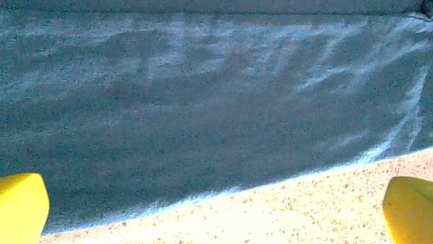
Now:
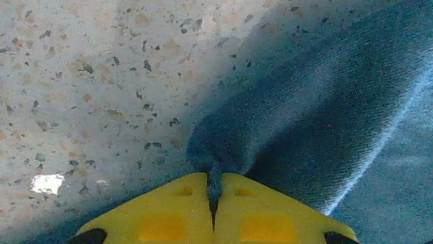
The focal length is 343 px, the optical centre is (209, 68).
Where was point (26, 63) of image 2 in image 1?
out of view
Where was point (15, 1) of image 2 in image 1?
out of view
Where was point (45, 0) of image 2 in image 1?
out of view
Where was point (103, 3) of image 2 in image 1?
out of view
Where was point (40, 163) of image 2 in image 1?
out of view
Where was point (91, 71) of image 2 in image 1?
out of view
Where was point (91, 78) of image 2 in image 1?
out of view
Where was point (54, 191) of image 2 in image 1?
out of view
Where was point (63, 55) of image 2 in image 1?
out of view
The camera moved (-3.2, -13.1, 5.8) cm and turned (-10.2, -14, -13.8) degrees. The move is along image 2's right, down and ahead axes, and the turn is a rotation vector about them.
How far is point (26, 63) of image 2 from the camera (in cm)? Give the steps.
In image 1: out of view, so can't triangulate
Depth by eye ≈ 9.7 cm
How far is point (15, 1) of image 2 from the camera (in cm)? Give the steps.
In image 1: out of view, so can't triangulate
Depth by eye ≈ 9.2 cm
